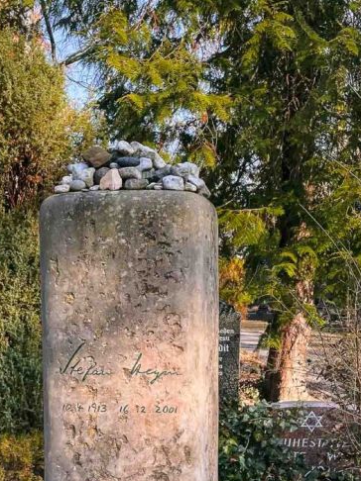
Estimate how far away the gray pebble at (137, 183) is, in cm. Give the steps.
Edge pixels: (123, 184), (148, 184)
Real size ≈ 8.4 cm
Size in the image = 148 - 123 = 25 px
Focal length ≈ 600 px
Depth = focal length × real size / size in the image = 600 × 8.4 / 25 = 201.6 cm
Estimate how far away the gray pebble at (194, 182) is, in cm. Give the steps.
Edge pixels: (187, 175), (206, 188)
Real size ≈ 8.2 cm
Size in the image = √((206 - 187)² + (188 - 175)²) = 23 px
Depth = focal length × real size / size in the image = 600 × 8.2 / 23 = 213.9 cm
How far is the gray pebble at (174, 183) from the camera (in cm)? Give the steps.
Edge pixels: (161, 182), (184, 182)
Real size ≈ 7.7 cm
Size in the image = 184 - 161 = 23 px
Depth = focal length × real size / size in the image = 600 × 7.7 / 23 = 200.9 cm
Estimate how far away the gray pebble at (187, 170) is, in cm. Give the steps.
Edge pixels: (172, 168), (199, 170)
Real size ≈ 9.7 cm
Size in the image = √((199 - 172)² + (170 - 168)²) = 27 px
Depth = focal length × real size / size in the image = 600 × 9.7 / 27 = 215.6 cm
